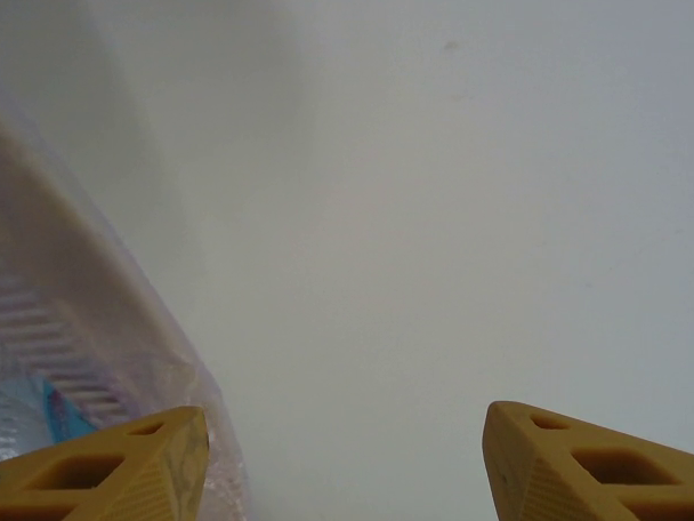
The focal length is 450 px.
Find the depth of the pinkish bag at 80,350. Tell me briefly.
114 mm from the camera.
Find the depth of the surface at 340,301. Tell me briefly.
330 mm from the camera.
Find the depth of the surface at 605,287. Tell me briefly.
289 mm from the camera.
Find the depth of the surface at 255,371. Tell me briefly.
405 mm from the camera.
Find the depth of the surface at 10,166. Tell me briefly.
86 mm from the camera.
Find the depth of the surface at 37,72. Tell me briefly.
251 mm from the camera.
